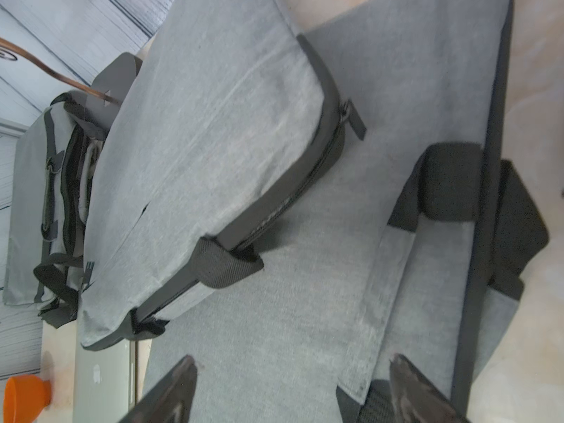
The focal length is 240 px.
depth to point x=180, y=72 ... 22 cm
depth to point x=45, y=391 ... 52 cm
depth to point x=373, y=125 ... 16 cm
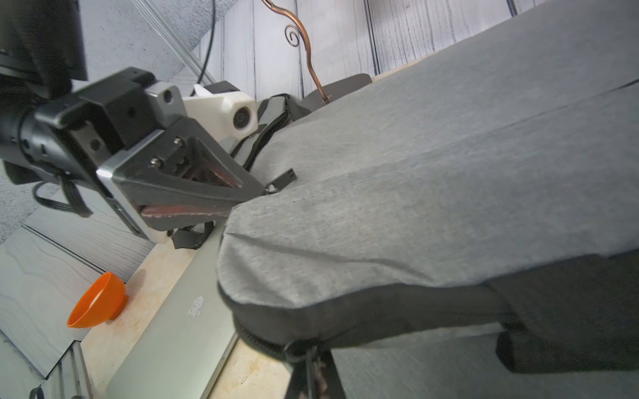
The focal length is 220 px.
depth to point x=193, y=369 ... 26 cm
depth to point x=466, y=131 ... 12 cm
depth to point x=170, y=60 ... 66 cm
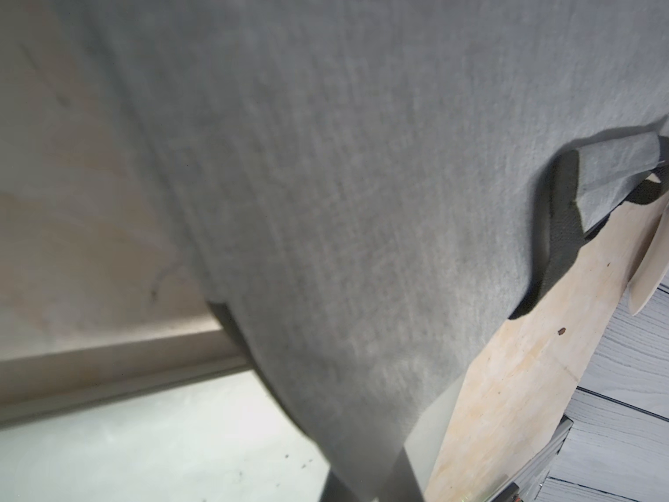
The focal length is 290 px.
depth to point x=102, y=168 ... 7 cm
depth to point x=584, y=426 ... 51 cm
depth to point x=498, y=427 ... 30 cm
